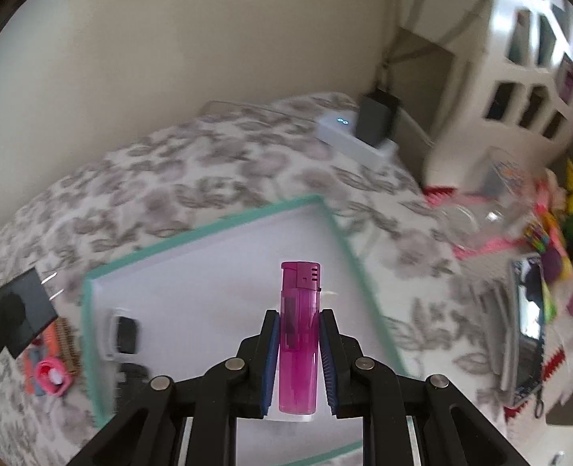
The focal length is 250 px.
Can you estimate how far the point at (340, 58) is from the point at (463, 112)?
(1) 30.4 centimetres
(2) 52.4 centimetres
(1) 30.4 centimetres
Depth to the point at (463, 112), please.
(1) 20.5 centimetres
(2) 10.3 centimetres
(1) 20.5 centimetres
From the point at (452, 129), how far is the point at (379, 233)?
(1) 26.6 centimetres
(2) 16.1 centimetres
(2) 16.1 centimetres
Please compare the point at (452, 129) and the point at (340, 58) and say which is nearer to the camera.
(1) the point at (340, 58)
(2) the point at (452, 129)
(2) the point at (452, 129)
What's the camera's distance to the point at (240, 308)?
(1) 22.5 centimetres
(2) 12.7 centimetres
(1) 22.5 centimetres
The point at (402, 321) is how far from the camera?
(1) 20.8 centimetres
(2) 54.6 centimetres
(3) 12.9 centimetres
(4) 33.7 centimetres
(1) 20.8 centimetres
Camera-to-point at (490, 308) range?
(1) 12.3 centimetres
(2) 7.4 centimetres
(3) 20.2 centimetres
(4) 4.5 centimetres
(3) 20.2 centimetres
